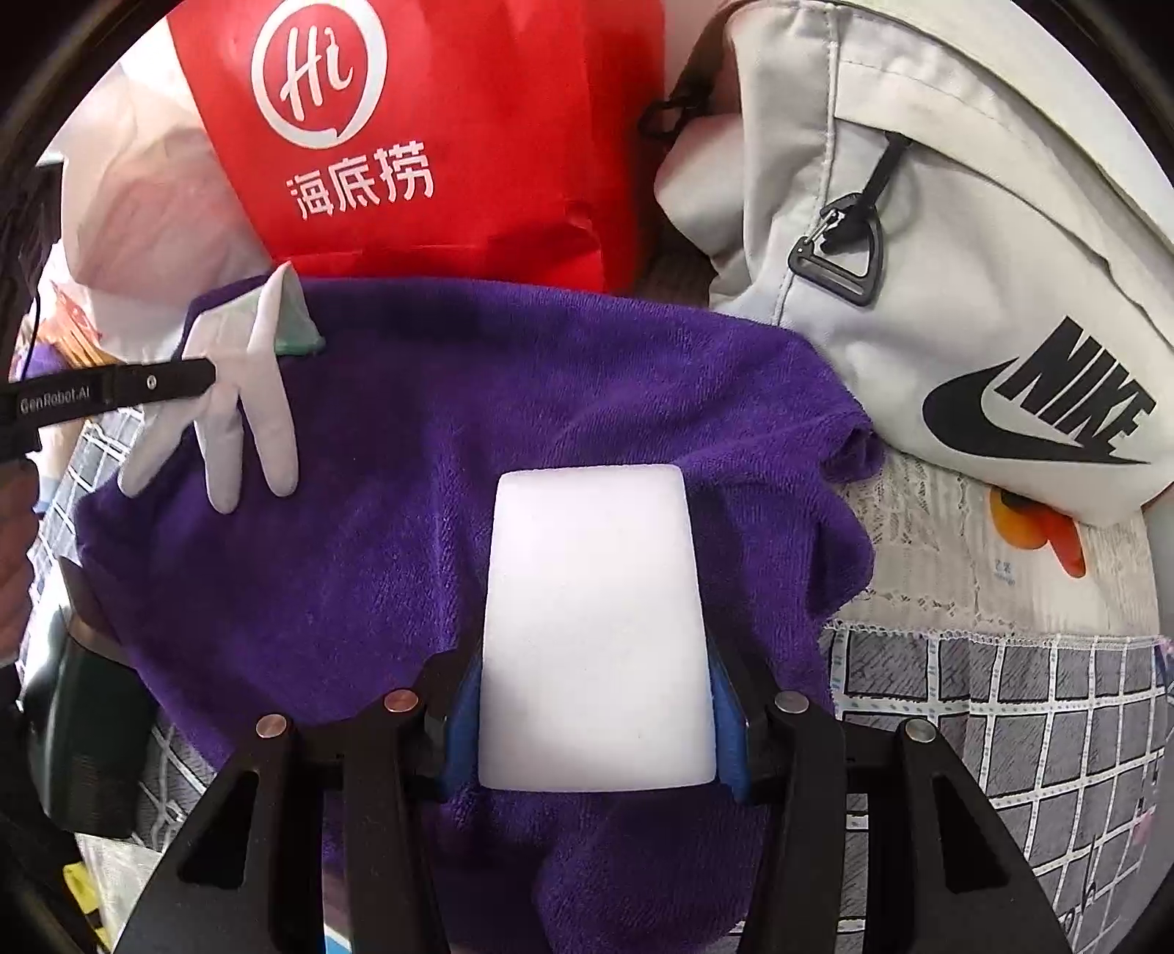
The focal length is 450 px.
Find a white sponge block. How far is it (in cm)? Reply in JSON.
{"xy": [596, 697], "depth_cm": 9.0}
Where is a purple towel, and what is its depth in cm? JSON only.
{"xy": [307, 604], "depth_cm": 14.1}
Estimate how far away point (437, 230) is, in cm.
16.1
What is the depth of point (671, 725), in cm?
8.7
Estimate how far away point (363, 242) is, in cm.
17.4
